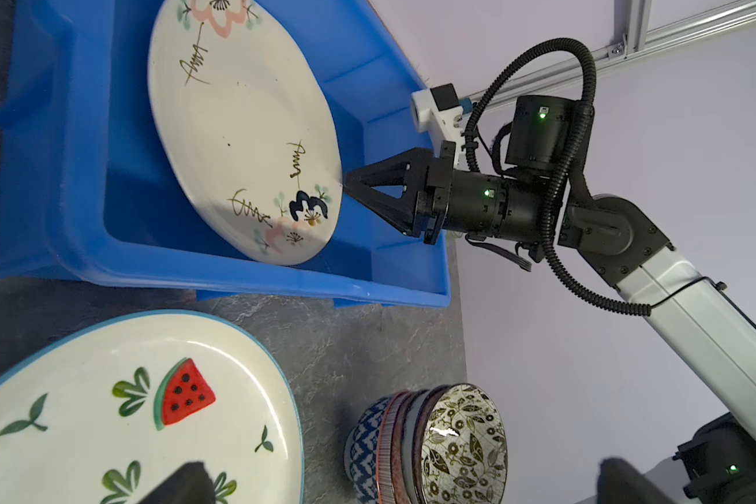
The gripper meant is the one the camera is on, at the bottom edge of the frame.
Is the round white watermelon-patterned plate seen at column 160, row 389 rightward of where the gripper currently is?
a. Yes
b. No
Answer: b
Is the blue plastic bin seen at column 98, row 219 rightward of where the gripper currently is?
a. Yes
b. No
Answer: b
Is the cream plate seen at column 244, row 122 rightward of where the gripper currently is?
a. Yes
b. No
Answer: b
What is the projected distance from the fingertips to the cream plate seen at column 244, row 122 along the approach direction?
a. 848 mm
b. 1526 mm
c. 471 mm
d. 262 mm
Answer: d
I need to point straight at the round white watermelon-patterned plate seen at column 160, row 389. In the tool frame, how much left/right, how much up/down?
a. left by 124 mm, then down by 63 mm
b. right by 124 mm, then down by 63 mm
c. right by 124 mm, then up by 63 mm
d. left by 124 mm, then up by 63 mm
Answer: a
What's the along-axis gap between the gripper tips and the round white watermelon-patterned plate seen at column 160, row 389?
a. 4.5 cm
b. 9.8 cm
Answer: b
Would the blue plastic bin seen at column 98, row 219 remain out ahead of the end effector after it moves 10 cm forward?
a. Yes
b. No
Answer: b
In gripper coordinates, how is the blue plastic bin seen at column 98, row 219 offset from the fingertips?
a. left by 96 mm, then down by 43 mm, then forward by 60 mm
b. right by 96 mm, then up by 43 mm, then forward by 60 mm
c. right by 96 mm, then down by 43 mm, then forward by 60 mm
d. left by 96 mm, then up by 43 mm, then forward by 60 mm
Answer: d
